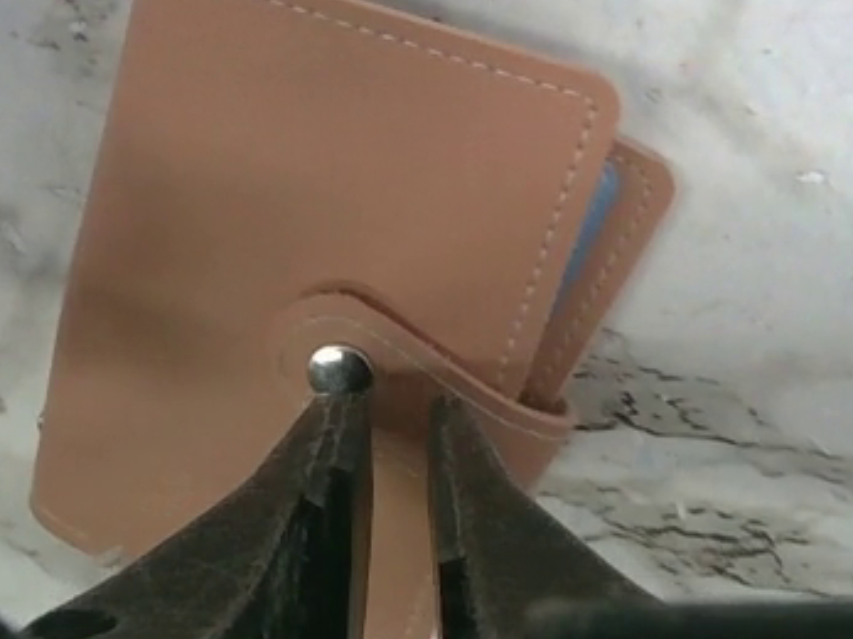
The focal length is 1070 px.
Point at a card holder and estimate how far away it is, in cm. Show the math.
Position in the image: (372, 188)
Opposite edges: (83, 224), (561, 390)
Apparent size = sqrt((561 - 83)**2 + (390 - 224)**2) = 506 px
Actual size ~ 7.7 cm
Distance from the camera = focal length * actual size / apparent size = 1070 * 7.7 / 506 = 16.3 cm
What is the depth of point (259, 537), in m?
0.09
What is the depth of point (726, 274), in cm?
15.9
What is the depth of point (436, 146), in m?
0.14
